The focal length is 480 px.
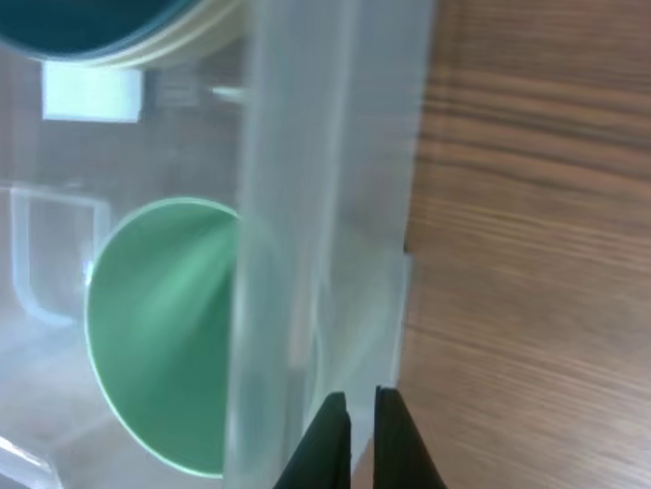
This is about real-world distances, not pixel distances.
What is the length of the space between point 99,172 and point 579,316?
24.7 cm

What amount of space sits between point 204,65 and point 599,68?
17.2 centimetres

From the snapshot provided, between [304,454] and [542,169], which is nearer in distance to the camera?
[304,454]

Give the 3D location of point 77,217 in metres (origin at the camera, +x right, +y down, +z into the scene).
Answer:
(-0.140, -0.016, 0.278)

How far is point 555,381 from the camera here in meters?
0.18

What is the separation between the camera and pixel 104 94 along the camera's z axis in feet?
0.85

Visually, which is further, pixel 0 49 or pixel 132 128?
pixel 0 49

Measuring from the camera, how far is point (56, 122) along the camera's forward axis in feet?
0.91

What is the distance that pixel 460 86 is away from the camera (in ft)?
0.60

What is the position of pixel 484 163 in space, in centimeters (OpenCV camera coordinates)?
(6.1, -3.1, 18.2)

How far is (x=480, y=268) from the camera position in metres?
0.19

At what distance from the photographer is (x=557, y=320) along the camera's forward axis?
17.7cm

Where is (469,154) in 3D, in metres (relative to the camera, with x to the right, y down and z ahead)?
(0.056, -0.035, 0.183)

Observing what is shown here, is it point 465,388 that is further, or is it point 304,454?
point 465,388

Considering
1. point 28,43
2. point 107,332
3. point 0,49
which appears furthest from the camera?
point 0,49

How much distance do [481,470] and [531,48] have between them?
6.60 inches

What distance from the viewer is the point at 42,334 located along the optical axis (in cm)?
29.7

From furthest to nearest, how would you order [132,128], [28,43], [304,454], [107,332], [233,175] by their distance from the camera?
[132,128], [233,175], [28,43], [107,332], [304,454]

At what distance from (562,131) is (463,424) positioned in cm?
12.3

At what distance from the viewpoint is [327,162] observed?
209mm

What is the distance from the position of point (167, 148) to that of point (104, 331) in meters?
0.12

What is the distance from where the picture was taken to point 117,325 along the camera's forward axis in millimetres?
161

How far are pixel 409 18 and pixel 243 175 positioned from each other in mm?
102
